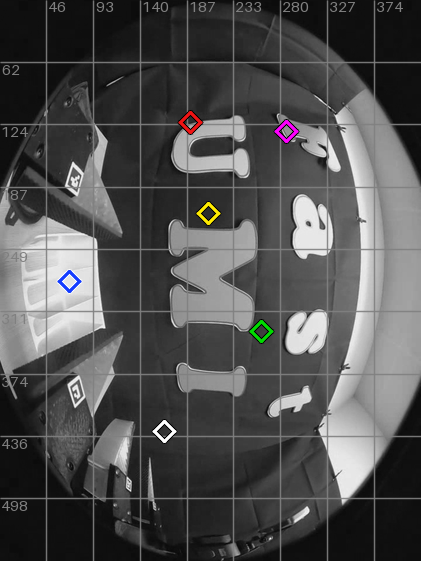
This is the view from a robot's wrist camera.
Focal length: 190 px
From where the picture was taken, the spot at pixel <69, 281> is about 41.7 centimeters away.
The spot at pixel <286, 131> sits 51.9 centimeters from the camera.
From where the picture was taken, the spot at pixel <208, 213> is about 57.7 centimeters away.
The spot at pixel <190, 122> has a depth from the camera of 53.8 centimeters.
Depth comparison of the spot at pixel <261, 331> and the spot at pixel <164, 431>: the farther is the spot at pixel <164, 431>.
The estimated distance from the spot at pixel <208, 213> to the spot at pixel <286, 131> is 53.3 centimeters.
